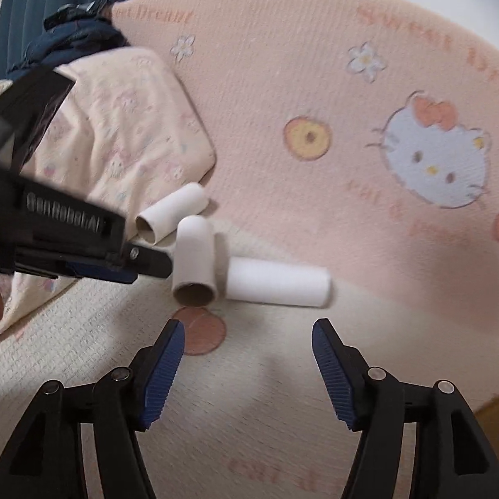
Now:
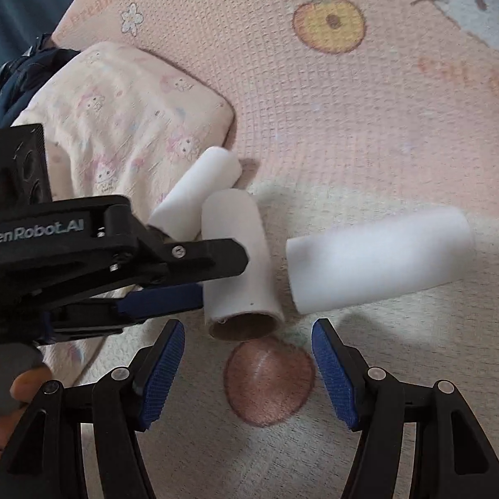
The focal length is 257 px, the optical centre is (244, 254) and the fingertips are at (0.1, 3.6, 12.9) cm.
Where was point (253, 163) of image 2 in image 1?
[215, 204]
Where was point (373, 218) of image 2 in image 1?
[278, 264]
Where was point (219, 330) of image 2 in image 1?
[177, 293]
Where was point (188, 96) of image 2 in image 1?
[192, 138]
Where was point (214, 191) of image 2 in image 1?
[188, 213]
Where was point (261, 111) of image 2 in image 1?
[235, 172]
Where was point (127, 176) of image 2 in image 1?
[133, 174]
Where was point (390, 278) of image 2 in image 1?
[277, 296]
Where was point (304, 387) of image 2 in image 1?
[219, 338]
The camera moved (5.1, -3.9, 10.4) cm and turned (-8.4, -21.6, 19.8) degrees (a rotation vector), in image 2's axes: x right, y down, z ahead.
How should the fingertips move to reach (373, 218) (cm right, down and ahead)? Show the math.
Same point in image 1: (278, 264)
Lens distortion: too large to triangulate
Estimated depth ≈ 16.0 cm
Right of the camera ≈ 9.0 cm
Down from the camera ≈ -2.5 cm
Offset = (right, down, depth) - fingertips = (9.0, -2.5, 16.0) - (0.1, 3.6, 12.9) = (8.9, -6.1, 3.1) cm
Would the fingertips close on that exact spot? no
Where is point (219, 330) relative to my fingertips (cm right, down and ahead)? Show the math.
Same point in image 1: (177, 293)
Lens distortion: small
With the camera's turn undone = (177, 293) rotated by (8.4, 21.6, -19.8) degrees = (284, 258)
Shift in y = 258 - 330 = -72 px
Pixels from centre = 258 - 254 = 4 px
Depth = (focal length * move down - pixels from centre * move ahead) / shift = (257 * (-3.9) - 4 * 10.4) / (-72) = (-1002.3 - 41.6) / (-72) = -1043.9 / (-72) = 14.5 cm
Right of the camera = (x - centre x) * depth / focal length = (219 - 244) * 14.5 / 257 = -1.4 cm
Down from the camera = (y - centre y) * depth / focal length = (330 - 254) * 14.5 / 257 = 4.3 cm
Offset = (right, down, depth) - fingertips = (-1.4, 4.3, 14.5) - (0.1, 3.6, 12.9) = (-1.5, 0.7, 1.6) cm
Would the fingertips close on that exact spot? maybe
